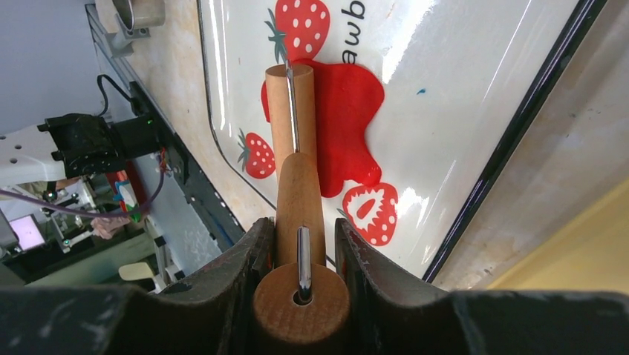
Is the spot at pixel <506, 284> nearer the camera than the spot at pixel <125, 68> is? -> yep
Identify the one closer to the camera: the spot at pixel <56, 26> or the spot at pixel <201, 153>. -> spot at pixel <201, 153>
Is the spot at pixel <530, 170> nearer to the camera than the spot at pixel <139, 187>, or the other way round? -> spot at pixel <530, 170>
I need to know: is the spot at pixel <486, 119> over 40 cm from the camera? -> nope
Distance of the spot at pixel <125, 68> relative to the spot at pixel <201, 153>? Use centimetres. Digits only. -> 28.0
